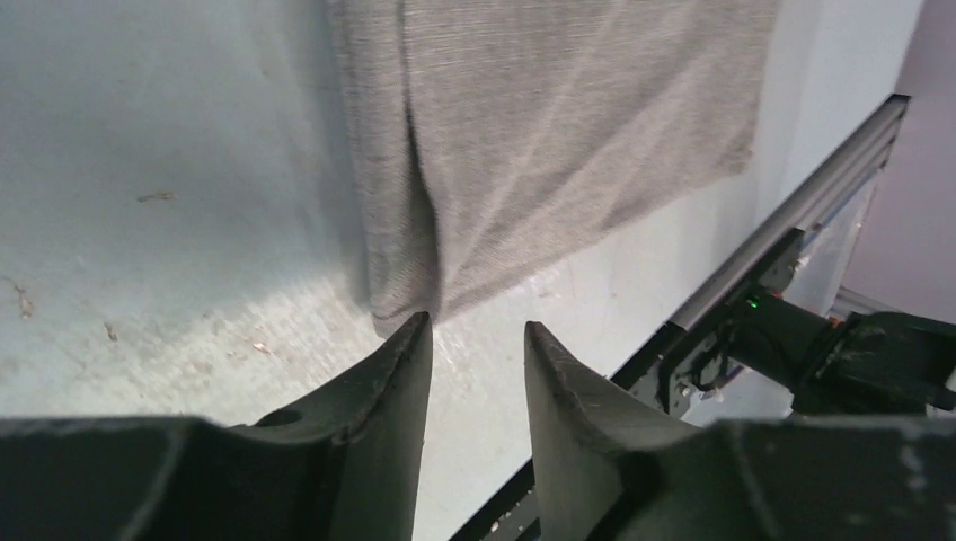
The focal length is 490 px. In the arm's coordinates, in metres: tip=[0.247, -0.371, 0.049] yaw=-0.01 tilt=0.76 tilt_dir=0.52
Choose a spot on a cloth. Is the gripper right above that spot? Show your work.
Cloth: pixel (546, 113)
Where the gripper would land: (410, 282)
Error right in the image ≈ 0.066 m
Error up in the image ≈ 0.050 m
Image right, in the arm's axes = (cos(yaw), sin(yaw)) = (cos(-0.01), sin(-0.01)) = (1.000, -0.010)
Image up, in the arm's axes = (-sin(yaw), cos(yaw)) = (0.010, 1.000)
Move = error right * image right + error up * image up = 0.066 * (1.000, -0.010) + 0.050 * (0.010, 1.000) = (0.067, 0.049) m
Goal = tip + move = (0.247, -0.371) + (0.067, 0.049) = (0.314, -0.322) m
Length of the move = sqrt(0.067^2 + 0.049^2) = 0.083 m
Lined up (within 0.02 m)? 0.083 >= 0.02, so no
